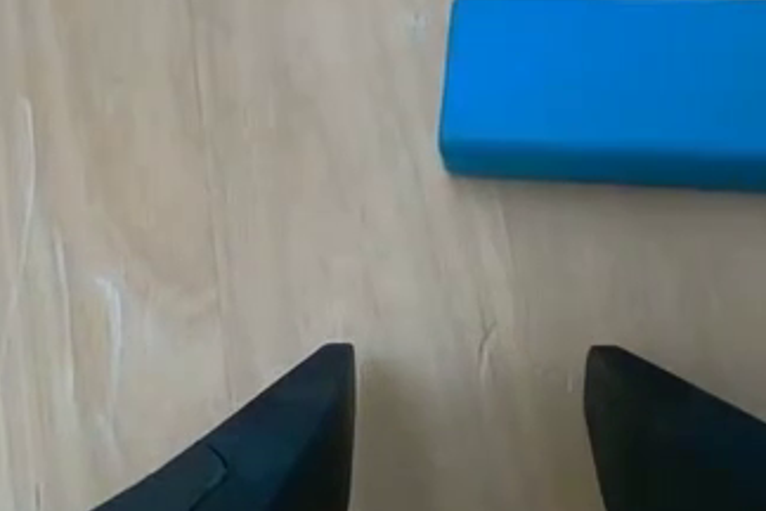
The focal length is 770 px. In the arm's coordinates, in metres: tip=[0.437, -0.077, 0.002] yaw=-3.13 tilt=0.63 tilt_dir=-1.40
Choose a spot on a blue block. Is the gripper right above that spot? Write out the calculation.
Blue block: at (752, 95)
Going straight down, the gripper lands at: (470, 396)
Error right in the picture ≈ 0.039 m
Error up in the picture ≈ 0.038 m
Picture right, in the arm's axes = (cos(yaw), sin(yaw)) = (cos(-3.13), sin(-3.13)) = (-1.000, -0.012)
Picture up, in the arm's axes = (-sin(yaw), cos(yaw)) = (0.012, -1.000)
Move = error right × picture right + error up × picture up = 0.039 × (-1.000, -0.012) + 0.038 × (0.012, -1.000) = (-0.039, -0.038) m
Goal = tip + move = (0.437, -0.077) + (-0.039, -0.038) = (0.398, -0.115) m
Distance to move = √((-0.039)² + (-0.038)²) = 0.054 m
Lined up (within 0.02 m)? 0.054 ≥ 0.02, so no
